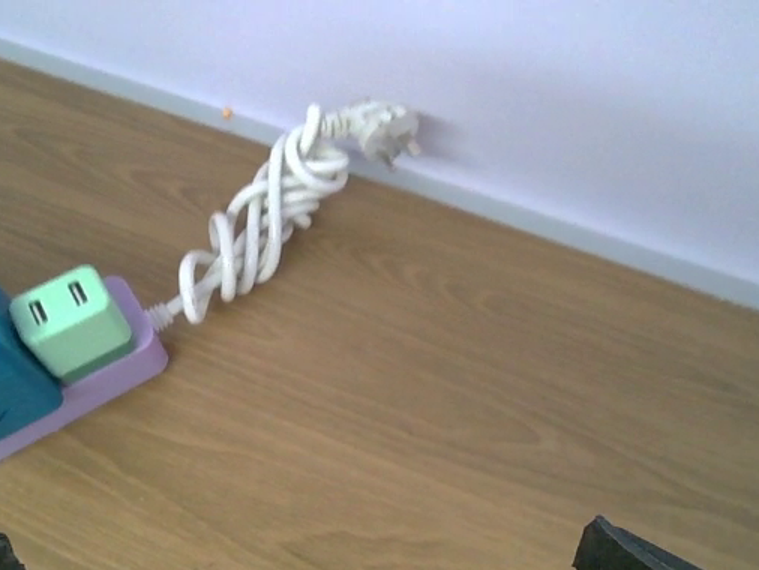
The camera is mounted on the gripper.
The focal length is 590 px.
Would a gripper entering from the right border of the photo reach the mint-green USB plug sooner than one entering from the left border?
Answer:
no
Would taping a card over the right half of the image leave the mint-green USB plug mostly uncovered?
Answer:
yes
